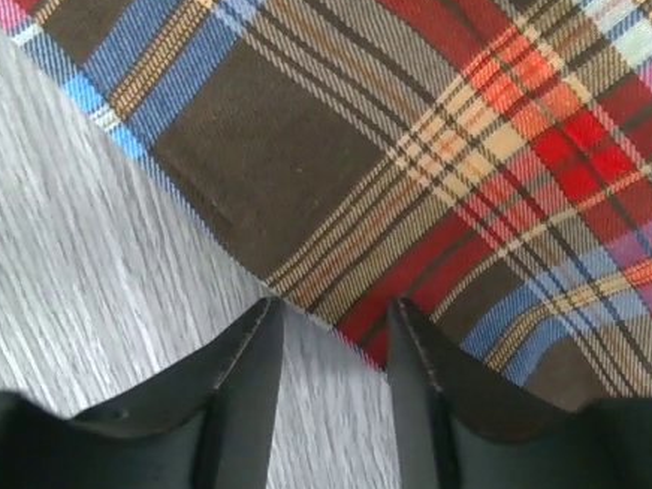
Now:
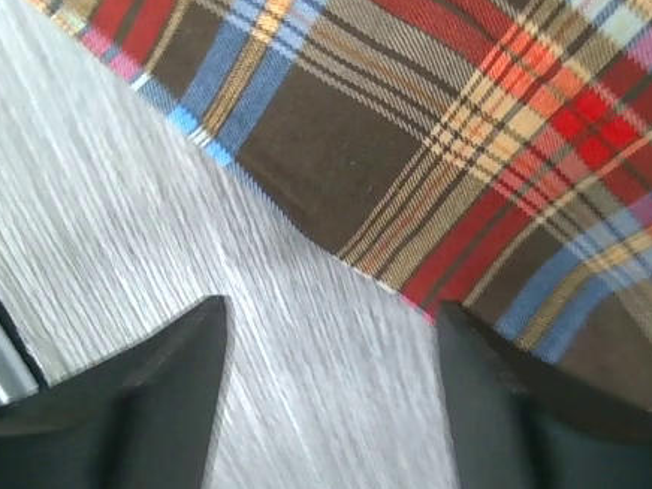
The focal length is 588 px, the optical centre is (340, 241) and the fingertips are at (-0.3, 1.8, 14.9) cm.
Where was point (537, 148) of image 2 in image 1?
[512, 173]
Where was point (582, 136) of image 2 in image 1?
[567, 164]
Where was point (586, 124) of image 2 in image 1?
[575, 151]
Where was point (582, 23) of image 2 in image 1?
[593, 35]
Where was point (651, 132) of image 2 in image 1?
[646, 167]
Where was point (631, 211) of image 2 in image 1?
[607, 251]
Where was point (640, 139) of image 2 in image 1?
[633, 174]
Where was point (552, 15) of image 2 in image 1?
[559, 22]
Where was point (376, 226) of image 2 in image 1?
[319, 247]
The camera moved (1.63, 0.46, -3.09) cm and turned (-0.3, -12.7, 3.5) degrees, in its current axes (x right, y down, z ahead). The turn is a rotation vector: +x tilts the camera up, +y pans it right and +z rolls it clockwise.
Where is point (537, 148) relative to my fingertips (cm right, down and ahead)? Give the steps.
Same point in image 1: (512, 173)
Lens distortion: small
Without the rotation = (512, 173) rotated by (0.3, 12.7, -3.5) degrees = (661, 148)
Disparity in x = 661 − 537 = 124 px
Pixels from centre = 661 − 340 = 321 px
Depth = (focal length × move right − pixels from centre × move ahead) ÷ disparity = (588 × 1.63 − 321 × (-3.09)) ÷ 124 = (958.44 − (-991.89)) ÷ 124 = 1950.33 ÷ 124 = 15.7 cm
Right of the camera = (x − centre x) × depth ÷ focal length = (537 − 340) × 15.7 ÷ 588 = 5.3 cm
Down from the camera = (y − centre y) × depth ÷ focal length = (148 − 241) × 15.7 ÷ 588 = -2.5 cm
Offset = (right, down, depth) − fingertips = (5.3, -2.5, 15.7) − (-0.3, 1.8, 14.9) = (5.6, -4.3, 0.8) cm
Between the fingers? no
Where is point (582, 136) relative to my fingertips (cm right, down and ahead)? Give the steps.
Same point in image 1: (567, 164)
Lens distortion: small
Without the rotation = (567, 164) rotated by (0.3, 12.7, -3.5) degrees = (728, 132)
Disparity in x = 728 − 582 = 146 px
Pixels from centre = 728 − 340 = 388 px
Depth = (focal length × move right − pixels from centre × move ahead) ÷ disparity = (588 × 1.63 − 388 × (-3.09)) ÷ 146 = (958.44 − (-1198.92)) ÷ 146 = 2157.36 ÷ 146 = 14.8 cm
Right of the camera = (x − centre x) × depth ÷ focal length = (582 − 340) × 14.8 ÷ 588 = 6.1 cm
Down from the camera = (y − centre y) × depth ÷ focal length = (136 − 241) × 14.8 ÷ 588 = -2.6 cm
Offset = (right, down, depth) − fingertips = (6.1, -2.6, 14.8) − (-0.3, 1.8, 14.9) = (6.4, -4.4, -0.1) cm
Between the fingers? no
